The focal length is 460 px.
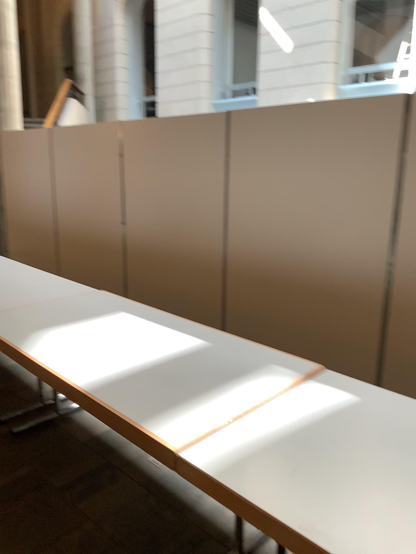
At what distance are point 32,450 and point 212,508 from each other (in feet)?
3.59

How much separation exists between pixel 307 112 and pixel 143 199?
170 cm

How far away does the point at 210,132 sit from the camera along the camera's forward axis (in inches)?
133

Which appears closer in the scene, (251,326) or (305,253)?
(305,253)

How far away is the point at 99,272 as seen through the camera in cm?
462

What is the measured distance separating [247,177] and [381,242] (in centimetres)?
104

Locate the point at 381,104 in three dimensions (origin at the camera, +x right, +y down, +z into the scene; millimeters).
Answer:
(937, -899, 2479)

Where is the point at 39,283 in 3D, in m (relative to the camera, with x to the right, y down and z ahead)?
(-1.18, 0.09, 3.24)

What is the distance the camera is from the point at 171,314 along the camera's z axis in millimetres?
3852

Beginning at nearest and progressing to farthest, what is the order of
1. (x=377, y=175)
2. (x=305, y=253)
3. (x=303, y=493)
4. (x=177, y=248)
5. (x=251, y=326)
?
(x=303, y=493), (x=377, y=175), (x=305, y=253), (x=251, y=326), (x=177, y=248)

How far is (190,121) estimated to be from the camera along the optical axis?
350 cm

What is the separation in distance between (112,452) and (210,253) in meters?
1.61

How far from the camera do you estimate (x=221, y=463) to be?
132cm

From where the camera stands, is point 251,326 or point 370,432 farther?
point 251,326

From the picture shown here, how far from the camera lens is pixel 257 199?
3.16 m

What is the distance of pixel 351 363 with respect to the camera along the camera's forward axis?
2.85m

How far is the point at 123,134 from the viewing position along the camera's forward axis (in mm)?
4043

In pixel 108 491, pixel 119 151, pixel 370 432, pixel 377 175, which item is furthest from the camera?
pixel 119 151

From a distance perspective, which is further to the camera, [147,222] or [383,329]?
[147,222]

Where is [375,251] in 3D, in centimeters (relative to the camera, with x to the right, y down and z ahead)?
(96, -11, 264)

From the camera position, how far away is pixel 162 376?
6.04 feet

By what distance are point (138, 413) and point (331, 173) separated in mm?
1874

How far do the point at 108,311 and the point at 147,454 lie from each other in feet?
4.10
